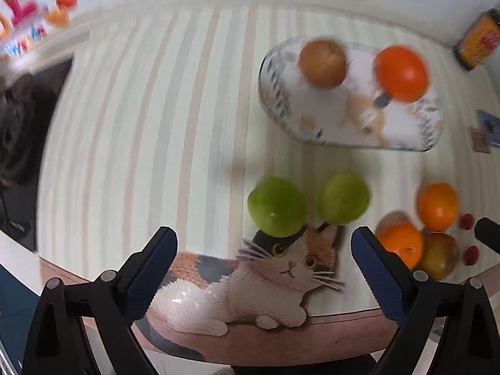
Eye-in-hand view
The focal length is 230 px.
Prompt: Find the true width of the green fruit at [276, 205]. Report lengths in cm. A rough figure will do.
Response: I'd estimate 6 cm.

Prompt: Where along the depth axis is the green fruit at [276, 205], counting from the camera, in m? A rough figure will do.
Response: 0.21 m or so.

